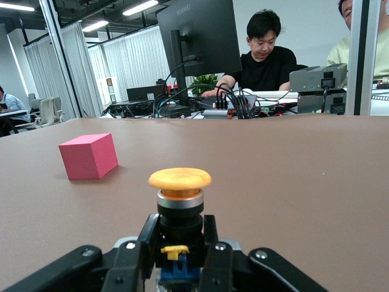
The real-world width of the pink cube at (88, 155) is close to 8.2 centimetres.
